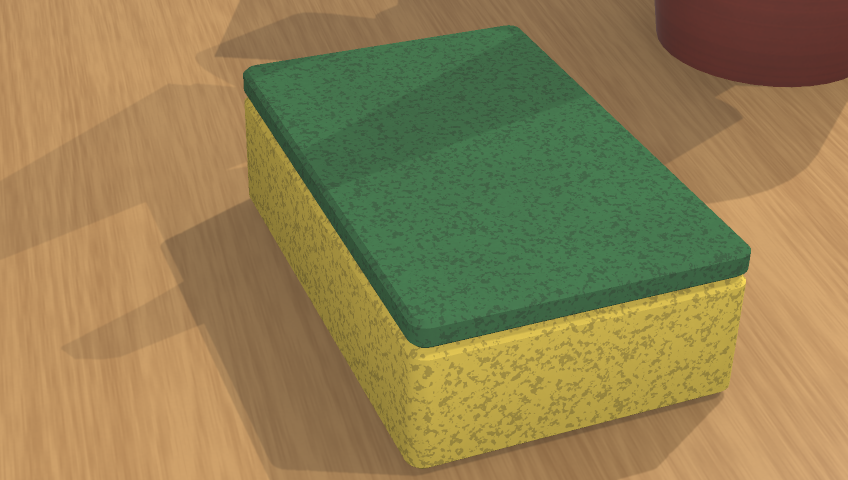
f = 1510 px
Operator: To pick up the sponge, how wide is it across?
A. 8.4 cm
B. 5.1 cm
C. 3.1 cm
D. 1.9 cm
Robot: A.
